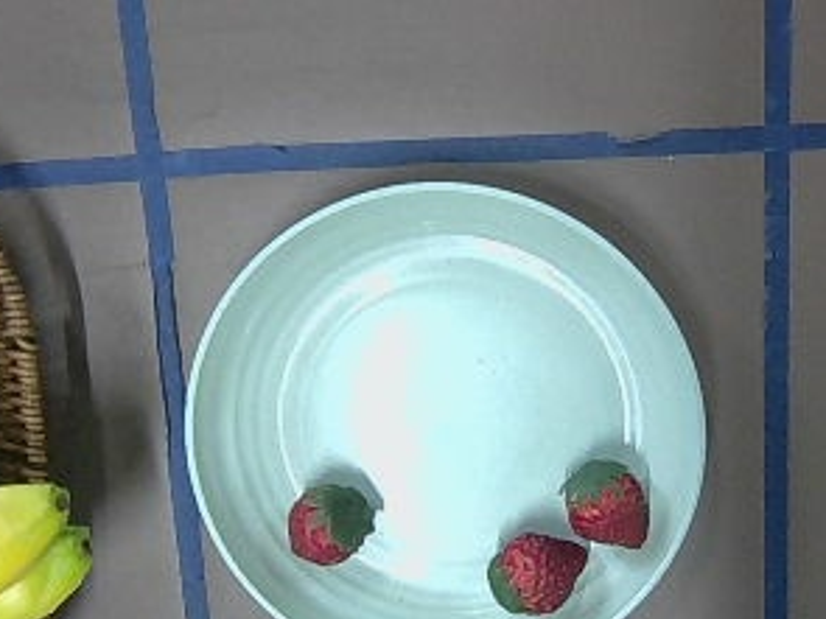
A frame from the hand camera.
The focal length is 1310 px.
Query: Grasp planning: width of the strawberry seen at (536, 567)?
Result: approx. 3.1 centimeters
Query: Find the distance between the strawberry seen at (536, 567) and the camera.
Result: approx. 50.3 centimeters
